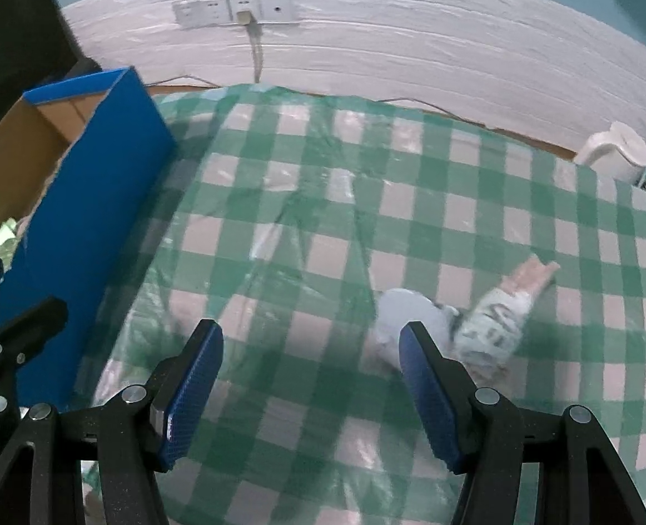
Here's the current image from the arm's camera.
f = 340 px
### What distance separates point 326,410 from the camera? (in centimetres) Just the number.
23

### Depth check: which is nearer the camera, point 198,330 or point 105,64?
point 198,330

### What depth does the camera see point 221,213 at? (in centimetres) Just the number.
29

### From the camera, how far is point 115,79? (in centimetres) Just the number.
25

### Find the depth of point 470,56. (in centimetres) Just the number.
61

